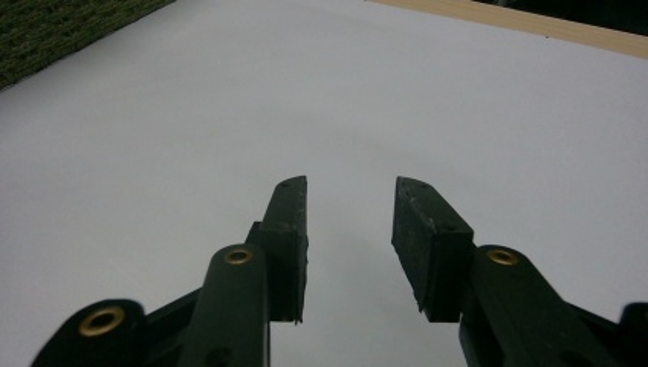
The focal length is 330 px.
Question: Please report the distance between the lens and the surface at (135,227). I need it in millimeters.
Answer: Approximately 223mm.

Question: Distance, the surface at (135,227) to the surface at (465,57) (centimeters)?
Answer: Approximately 31.3cm.

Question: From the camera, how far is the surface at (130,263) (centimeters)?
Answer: Approximately 20.7cm.

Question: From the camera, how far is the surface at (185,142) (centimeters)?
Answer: Approximately 27.0cm.

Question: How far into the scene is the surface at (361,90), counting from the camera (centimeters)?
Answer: Approximately 29.4cm.

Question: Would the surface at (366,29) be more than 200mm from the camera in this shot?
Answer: Yes.

